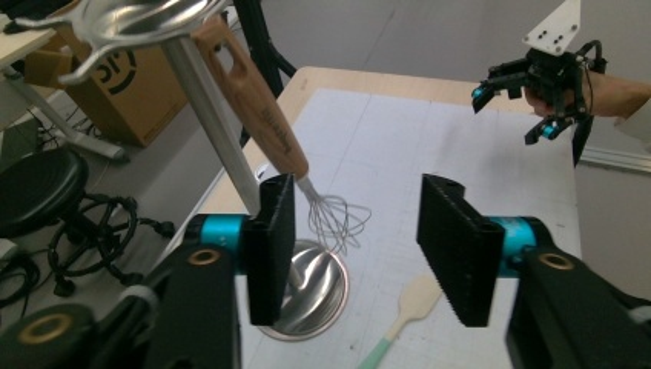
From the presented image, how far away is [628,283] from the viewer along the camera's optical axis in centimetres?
100.8

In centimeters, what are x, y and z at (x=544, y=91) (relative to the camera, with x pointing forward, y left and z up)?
(44.7, -29.5, 12.5)

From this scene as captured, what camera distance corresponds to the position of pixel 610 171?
124.3cm

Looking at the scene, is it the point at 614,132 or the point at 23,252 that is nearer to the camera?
the point at 614,132

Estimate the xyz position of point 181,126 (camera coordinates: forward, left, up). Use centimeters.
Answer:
(175.3, 75.8, 30.1)

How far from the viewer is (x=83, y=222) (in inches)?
45.98

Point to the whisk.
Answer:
(263, 116)

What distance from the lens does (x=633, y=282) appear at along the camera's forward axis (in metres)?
1.01

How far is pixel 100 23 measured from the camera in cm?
15.9

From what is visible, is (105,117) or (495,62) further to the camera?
(495,62)

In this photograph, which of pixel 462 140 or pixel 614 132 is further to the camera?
pixel 614 132

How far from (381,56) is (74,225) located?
5.420 feet

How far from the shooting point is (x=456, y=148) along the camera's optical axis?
591mm

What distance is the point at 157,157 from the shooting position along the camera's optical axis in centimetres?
163.0

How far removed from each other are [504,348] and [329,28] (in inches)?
84.88

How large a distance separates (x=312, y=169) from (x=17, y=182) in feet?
3.25

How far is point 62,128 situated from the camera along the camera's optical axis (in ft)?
5.44

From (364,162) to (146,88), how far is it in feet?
4.74
